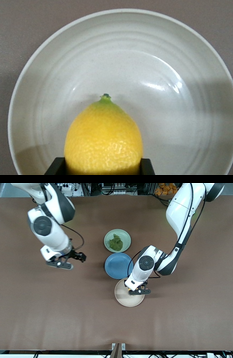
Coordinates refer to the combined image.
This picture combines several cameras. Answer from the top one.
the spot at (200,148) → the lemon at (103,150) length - 0.111 m
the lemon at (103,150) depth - 0.132 m
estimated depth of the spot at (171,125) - 0.196 m
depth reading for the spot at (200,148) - 0.196 m
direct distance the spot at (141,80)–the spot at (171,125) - 0.052 m
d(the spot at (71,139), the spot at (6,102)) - 0.087 m
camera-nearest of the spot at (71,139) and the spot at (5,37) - The spot at (71,139)
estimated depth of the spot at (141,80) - 0.191 m
